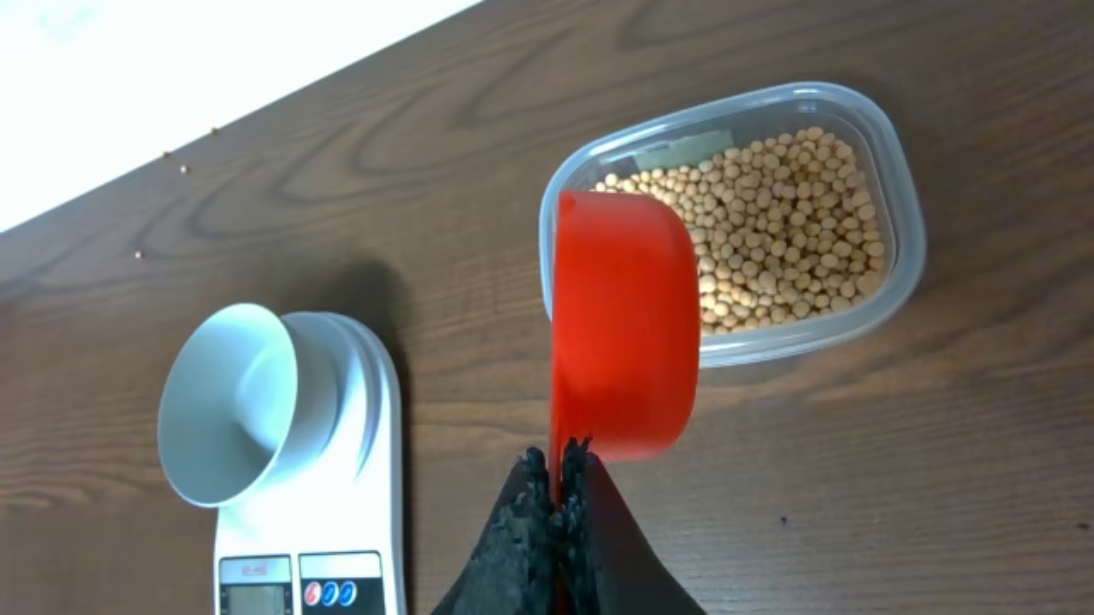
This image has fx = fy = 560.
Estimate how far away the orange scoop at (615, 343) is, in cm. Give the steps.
True span ≈ 2.8 cm
Edges: (552, 342), (697, 345)
Span in pixels = √((697 - 552)² + (345 - 342)²) = 145 px
Distance = focal length × true span / span in pixels = 560 × 2.8 / 145 = 10.8 cm
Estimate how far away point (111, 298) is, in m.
0.562
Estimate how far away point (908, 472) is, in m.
0.250
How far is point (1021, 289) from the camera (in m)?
0.250
